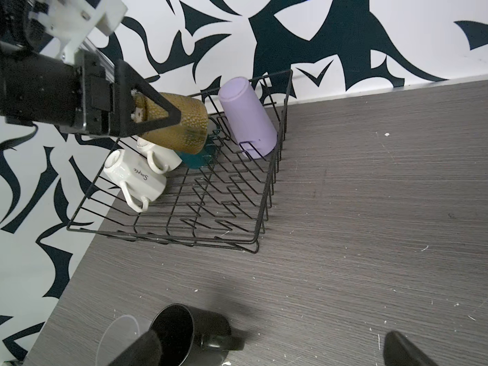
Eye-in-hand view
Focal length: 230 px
If a push sent the lilac tumbler sliding away from the white mug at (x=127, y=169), which direction would it head from the camera's viewpoint, right or left?

Right

Of the two ends of the x-interval covering the white mug and the lilac tumbler, which, left or right, is set by the white mug?

Left

